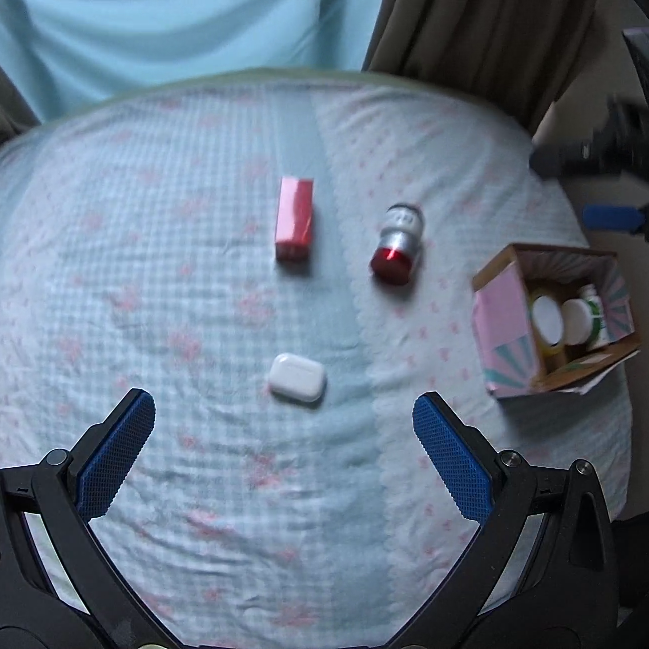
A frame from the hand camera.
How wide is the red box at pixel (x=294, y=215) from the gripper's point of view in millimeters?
The red box at pixel (x=294, y=215) has a width of 41 mm.
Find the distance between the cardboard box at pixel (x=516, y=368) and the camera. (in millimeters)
Relative to the camera, the cardboard box at pixel (x=516, y=368) sits at a depth of 271 mm.
